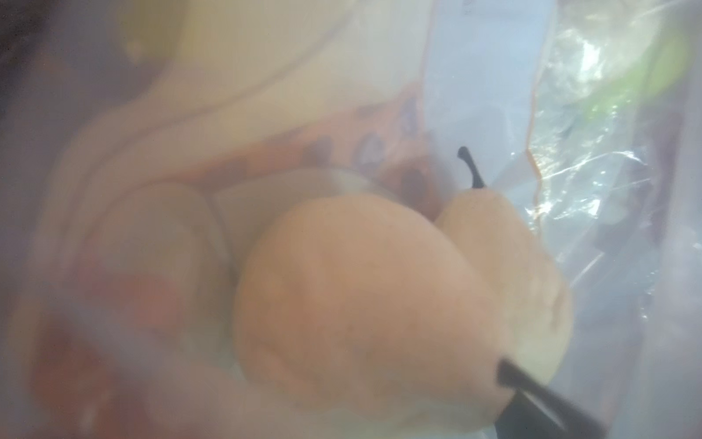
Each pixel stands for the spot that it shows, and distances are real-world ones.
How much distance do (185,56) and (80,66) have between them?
0.029 metres

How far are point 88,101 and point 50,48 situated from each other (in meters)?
0.015

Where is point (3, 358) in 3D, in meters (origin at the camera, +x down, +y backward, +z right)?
(0.038, -0.085, -0.100)

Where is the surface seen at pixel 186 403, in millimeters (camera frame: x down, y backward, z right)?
(63, -106, -60)

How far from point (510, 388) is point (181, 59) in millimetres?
142

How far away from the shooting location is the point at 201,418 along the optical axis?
0.082m

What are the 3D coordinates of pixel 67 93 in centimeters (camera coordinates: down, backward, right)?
(-3.5, -9.3, -8.6)

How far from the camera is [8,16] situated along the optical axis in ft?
0.285

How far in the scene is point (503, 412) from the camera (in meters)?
0.084

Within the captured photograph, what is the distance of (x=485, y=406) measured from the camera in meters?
0.079

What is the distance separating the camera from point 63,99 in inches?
3.64

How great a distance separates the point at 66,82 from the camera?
0.305ft

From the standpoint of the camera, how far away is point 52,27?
0.092 meters

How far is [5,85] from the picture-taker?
86 mm

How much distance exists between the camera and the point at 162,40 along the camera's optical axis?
0.103m
